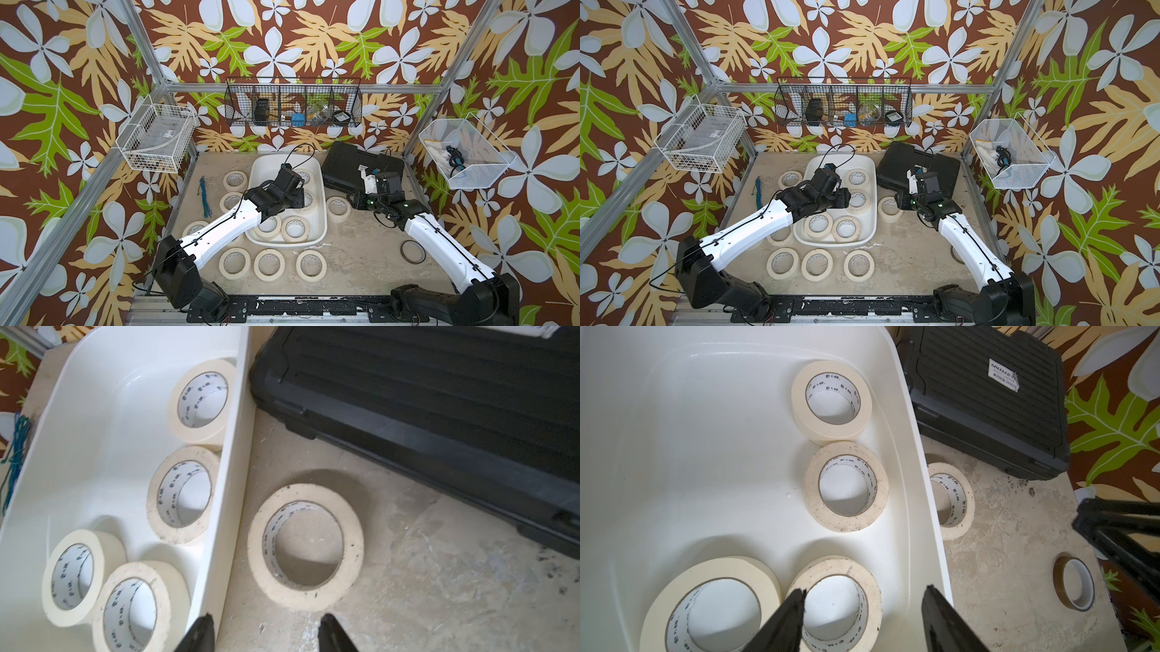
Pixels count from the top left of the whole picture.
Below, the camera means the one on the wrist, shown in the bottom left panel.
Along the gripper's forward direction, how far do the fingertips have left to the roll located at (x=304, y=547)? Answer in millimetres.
I'd say 158 millimetres.

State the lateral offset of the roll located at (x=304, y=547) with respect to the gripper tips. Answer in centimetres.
Roughly 4.6 centimetres right for the roll located at (x=304, y=547).

